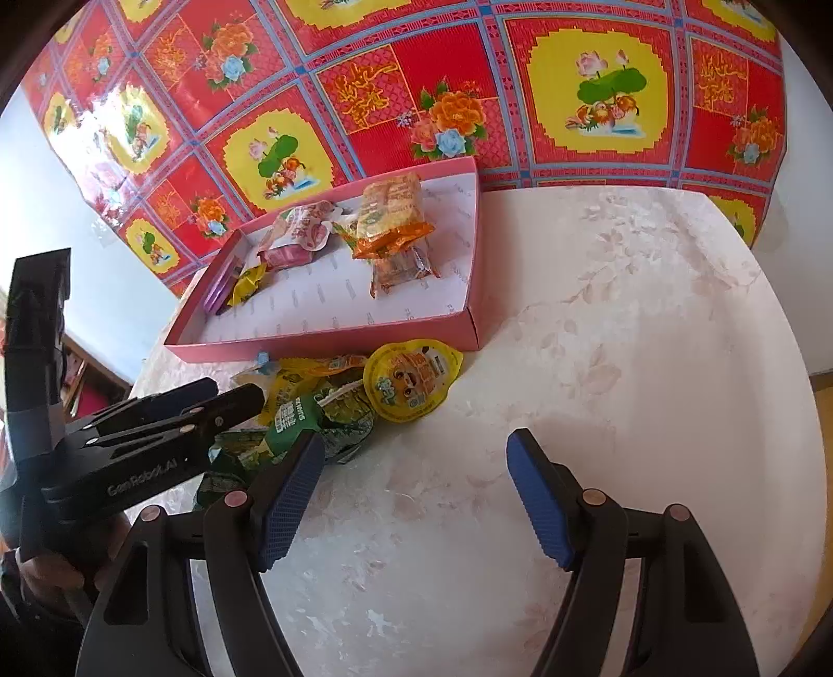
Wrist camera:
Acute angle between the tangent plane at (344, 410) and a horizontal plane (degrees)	38°
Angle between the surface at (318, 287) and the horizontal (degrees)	2°
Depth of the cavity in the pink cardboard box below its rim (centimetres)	2.8 cm
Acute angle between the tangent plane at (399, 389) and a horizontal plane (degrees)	43°
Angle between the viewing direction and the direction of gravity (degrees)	41°
